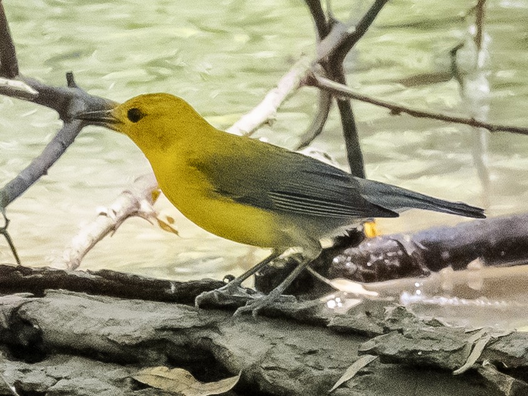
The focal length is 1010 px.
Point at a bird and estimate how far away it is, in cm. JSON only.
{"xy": [253, 187], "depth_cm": 32.1}
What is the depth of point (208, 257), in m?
0.40
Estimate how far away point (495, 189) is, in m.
0.39
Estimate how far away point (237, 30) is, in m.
0.39
